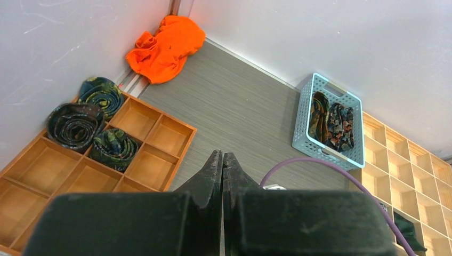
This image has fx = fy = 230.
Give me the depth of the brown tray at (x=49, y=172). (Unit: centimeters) 44
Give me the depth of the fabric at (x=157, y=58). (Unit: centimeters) 65
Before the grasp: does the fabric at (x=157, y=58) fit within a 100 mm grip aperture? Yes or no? No.
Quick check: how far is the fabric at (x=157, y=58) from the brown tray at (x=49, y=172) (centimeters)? 38
